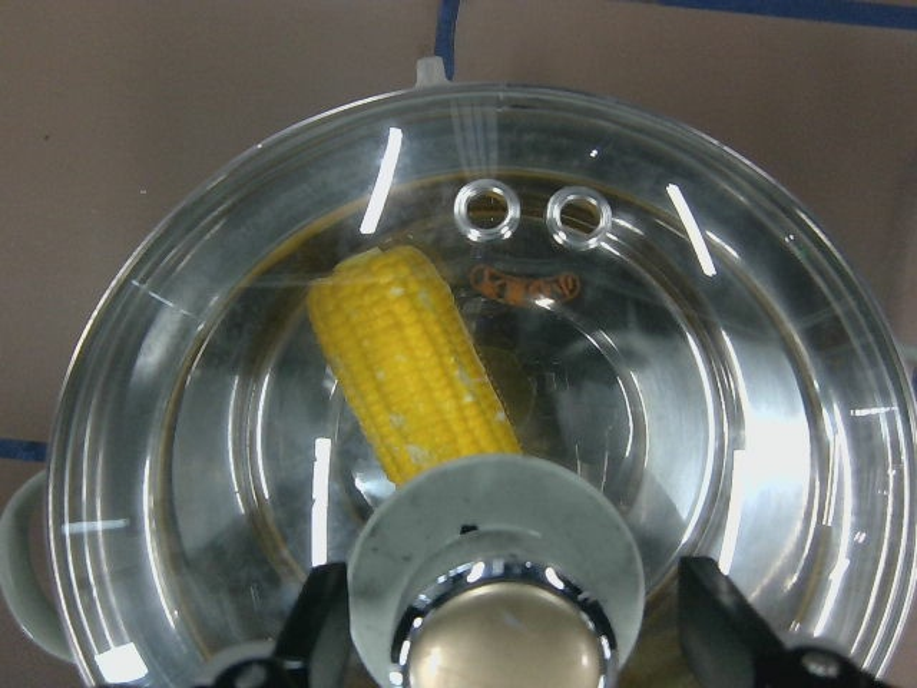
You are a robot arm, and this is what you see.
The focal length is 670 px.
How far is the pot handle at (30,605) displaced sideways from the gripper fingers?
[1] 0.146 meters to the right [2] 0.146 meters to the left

[2]

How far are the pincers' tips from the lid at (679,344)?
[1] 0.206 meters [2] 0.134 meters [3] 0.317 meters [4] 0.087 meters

[2]

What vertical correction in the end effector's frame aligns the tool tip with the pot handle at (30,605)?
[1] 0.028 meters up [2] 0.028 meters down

[2]

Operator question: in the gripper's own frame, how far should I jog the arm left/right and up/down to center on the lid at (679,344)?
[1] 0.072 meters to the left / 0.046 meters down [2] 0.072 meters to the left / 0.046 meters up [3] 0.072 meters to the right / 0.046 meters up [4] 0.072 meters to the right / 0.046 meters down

[3]

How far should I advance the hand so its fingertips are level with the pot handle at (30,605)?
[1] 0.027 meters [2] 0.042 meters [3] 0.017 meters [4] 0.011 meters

[2]

